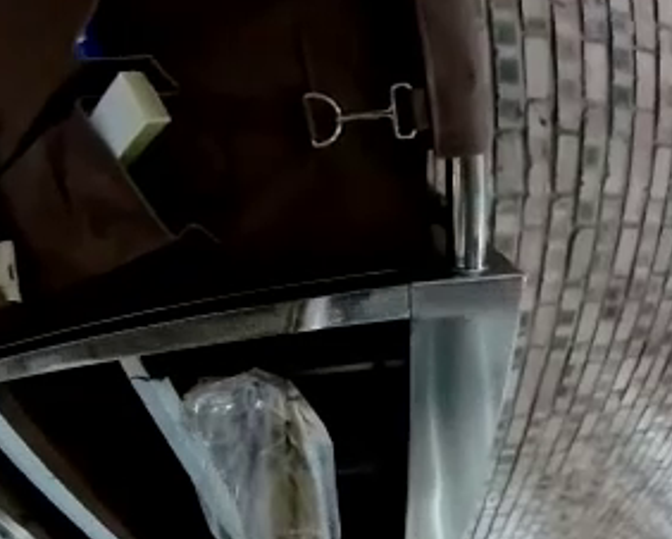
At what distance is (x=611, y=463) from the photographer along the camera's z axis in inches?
39.10

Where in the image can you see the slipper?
(268,473)

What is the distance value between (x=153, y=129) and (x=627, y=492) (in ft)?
5.938

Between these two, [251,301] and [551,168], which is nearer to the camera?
[251,301]

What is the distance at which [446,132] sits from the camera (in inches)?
8.12

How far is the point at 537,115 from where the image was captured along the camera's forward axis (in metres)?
0.663

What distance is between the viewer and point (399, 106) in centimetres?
20.5

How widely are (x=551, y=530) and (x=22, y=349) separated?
1849 mm

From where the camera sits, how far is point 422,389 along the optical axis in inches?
10.49

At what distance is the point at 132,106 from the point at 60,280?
0.530 ft

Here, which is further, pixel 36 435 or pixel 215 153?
pixel 36 435

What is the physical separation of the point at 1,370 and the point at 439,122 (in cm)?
40.9

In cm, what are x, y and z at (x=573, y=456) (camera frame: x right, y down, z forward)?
(82.0, 56.2, 98.0)

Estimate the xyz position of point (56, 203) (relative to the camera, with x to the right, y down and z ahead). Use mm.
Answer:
(-163, -50, 188)

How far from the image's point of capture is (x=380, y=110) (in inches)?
8.24

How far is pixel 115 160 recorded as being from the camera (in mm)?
175

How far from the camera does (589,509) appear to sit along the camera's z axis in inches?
43.33

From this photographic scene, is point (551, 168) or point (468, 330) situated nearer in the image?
point (468, 330)
